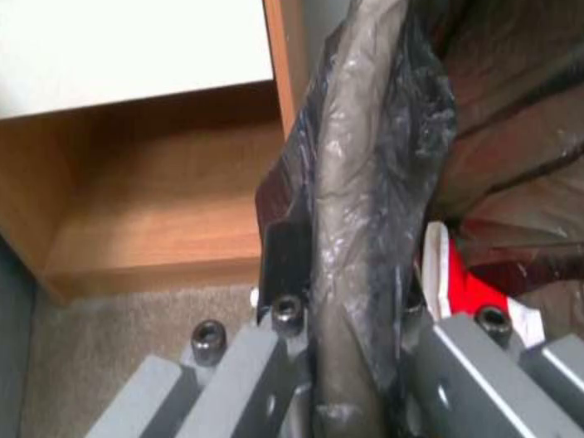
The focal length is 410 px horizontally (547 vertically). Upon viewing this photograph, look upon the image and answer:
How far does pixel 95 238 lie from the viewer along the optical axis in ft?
2.04

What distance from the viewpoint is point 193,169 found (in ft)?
2.21

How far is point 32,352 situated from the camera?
616mm

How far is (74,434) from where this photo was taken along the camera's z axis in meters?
0.55

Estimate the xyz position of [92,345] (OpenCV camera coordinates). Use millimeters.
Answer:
(-300, 142, 613)

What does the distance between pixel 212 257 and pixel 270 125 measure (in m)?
0.22

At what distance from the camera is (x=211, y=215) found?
62.3cm

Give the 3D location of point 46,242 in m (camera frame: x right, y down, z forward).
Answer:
(-0.372, 0.026, 0.609)

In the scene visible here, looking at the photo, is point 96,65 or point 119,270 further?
point 119,270

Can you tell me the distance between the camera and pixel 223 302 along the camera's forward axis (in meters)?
0.63

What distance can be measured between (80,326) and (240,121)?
14.17 inches

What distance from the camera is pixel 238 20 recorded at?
0.37 meters

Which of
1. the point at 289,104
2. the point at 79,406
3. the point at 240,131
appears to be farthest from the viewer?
the point at 240,131

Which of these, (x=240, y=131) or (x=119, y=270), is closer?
(x=119, y=270)

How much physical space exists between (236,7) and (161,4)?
0.07 m

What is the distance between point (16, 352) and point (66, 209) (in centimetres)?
17.3

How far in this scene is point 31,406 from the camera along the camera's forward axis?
1.887ft

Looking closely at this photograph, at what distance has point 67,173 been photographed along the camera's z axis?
656 mm

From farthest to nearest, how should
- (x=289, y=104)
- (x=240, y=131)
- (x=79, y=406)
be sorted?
(x=240, y=131)
(x=79, y=406)
(x=289, y=104)

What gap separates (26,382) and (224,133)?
414mm

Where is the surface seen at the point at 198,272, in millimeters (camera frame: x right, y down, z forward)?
(-139, 59, 611)

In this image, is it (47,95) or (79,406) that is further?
(79,406)

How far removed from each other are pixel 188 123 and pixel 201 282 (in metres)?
0.23
